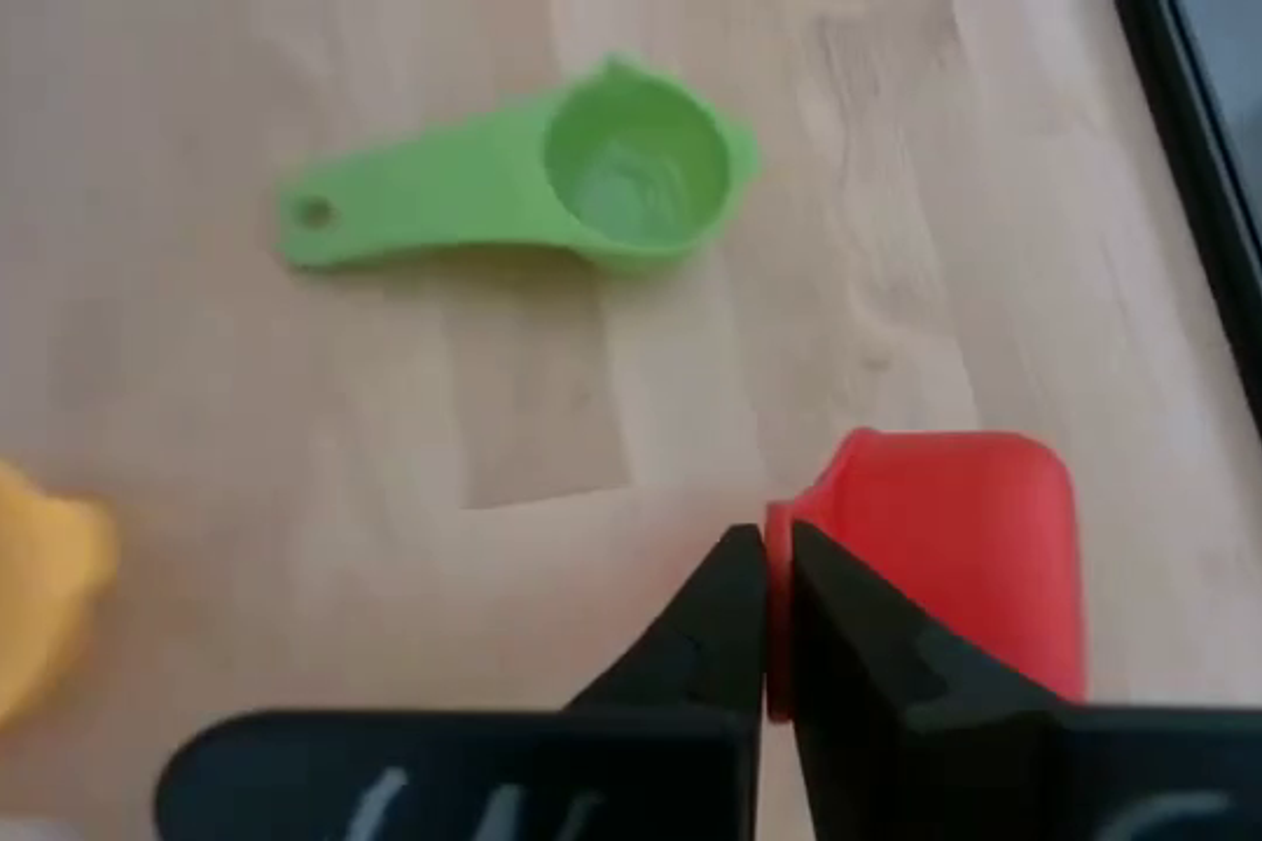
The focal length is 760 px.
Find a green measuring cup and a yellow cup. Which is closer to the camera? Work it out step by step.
Green measuring cup: pixel (601, 171), depth ≈ 22.8 cm
Yellow cup: pixel (24, 545), depth ≈ 13.9 cm
Depths: 13.9 < 22.8
Closer to the camera: yellow cup
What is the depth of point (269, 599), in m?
0.18
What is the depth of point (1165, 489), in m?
0.31
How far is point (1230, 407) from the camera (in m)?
0.34
